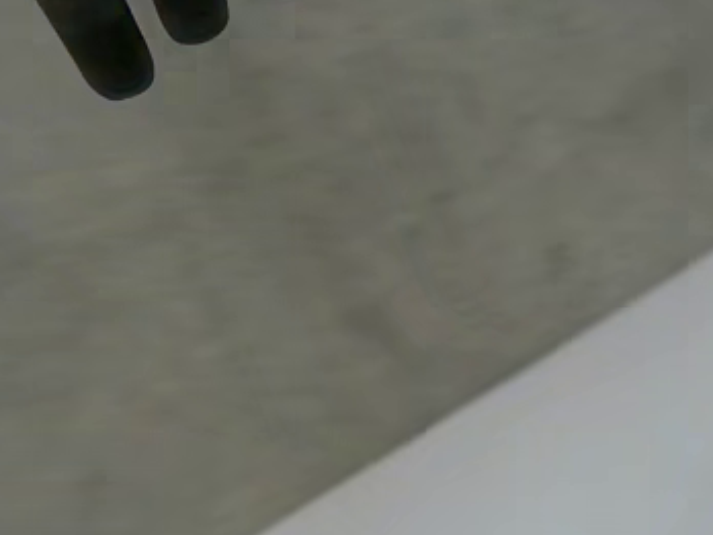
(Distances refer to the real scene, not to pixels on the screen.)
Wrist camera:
distance between the spot at pixel (332, 97) and the spot at pixel (62, 521):
37.8 cm
the spot at pixel (332, 97) depth estimate:
65.2 cm
distance camera to the spot at pixel (216, 474):
62.5 cm
the spot at pixel (584, 191) observed depth:
71.2 cm
the spot at pixel (140, 359) distance from viewpoint:
61.2 cm
distance from the spot at pixel (324, 296) to the spot at pixel (347, 76):
17.8 cm
range to the spot at pixel (62, 521):
59.6 cm
the spot at pixel (216, 474) to the spot at pixel (584, 191) straight line:
39.6 cm
